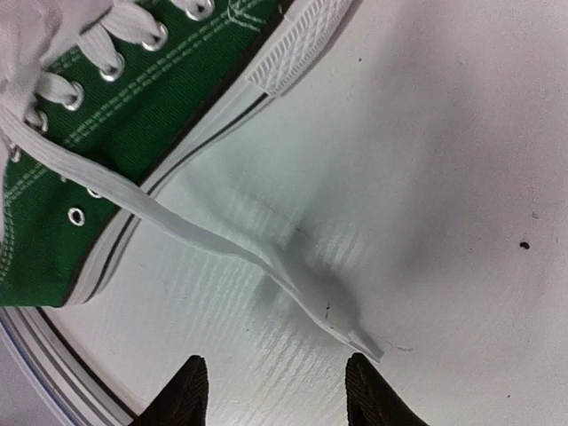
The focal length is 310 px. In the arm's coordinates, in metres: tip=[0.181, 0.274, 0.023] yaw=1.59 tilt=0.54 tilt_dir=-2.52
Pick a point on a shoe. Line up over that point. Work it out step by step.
Shoe: at (115, 89)
Where the gripper would land: (304, 335)
Offset right in the image ≈ -0.047 m
Offset up in the image ≈ 0.091 m
Image right, in the arm's axes = (cos(yaw), sin(yaw)) = (cos(1.59), sin(1.59)) = (-0.019, 1.000)
Image up, in the arm's axes = (-sin(yaw), cos(yaw)) = (-1.000, -0.019)
Move = offset right * image right + offset up * image up = -0.047 * (-0.019, 1.000) + 0.091 * (-1.000, -0.019) = (-0.090, -0.049) m
Target = tip + move = (0.181, 0.274) + (-0.090, -0.049) = (0.091, 0.225) m
Distance to move = sqrt((-0.090)^2 + (-0.049)^2) = 0.102 m
Lined up before the move (within 0.02 m)? 0.102 >= 0.02, so no
